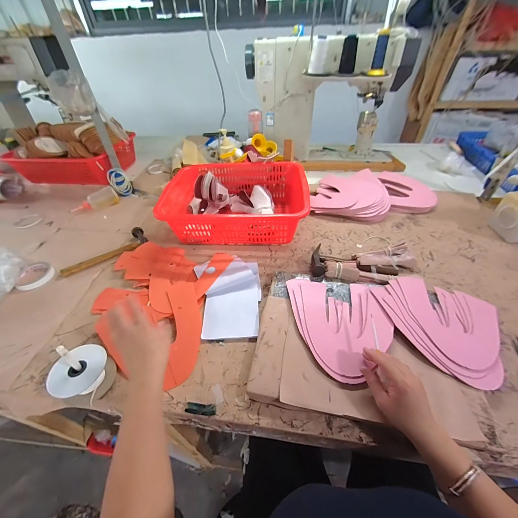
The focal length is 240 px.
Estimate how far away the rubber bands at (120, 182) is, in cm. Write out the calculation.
Edge pixels: (112, 168), (127, 196)
True span ≈ 12.3 cm
Span in pixels = sqrt((127 - 112)^2 + (196 - 168)^2) = 32 px
Depth = focal length * true span / span in pixels = 240 * 12.3 / 32 = 92.2 cm
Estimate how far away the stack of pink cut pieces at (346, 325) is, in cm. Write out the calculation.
Edge pixels: (297, 327), (394, 327)
True span ≈ 20.3 cm
Span in pixels = 394 - 297 = 97 px
Depth = focal length * true span / span in pixels = 240 * 20.3 / 97 = 50.2 cm
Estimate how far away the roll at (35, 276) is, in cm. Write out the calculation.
Edge pixels: (15, 286), (54, 268)
True span ≈ 11.7 cm
Span in pixels = sqrt((54 - 15)^2 + (286 - 268)^2) = 43 px
Depth = focal length * true span / span in pixels = 240 * 11.7 / 43 = 65.3 cm
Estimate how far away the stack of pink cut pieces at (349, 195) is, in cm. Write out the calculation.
Edge pixels: (310, 195), (390, 208)
True span ≈ 29.2 cm
Span in pixels = sqrt((390 - 310)^2 + (208 - 195)^2) = 81 px
Depth = focal length * true span / span in pixels = 240 * 29.2 / 81 = 86.5 cm
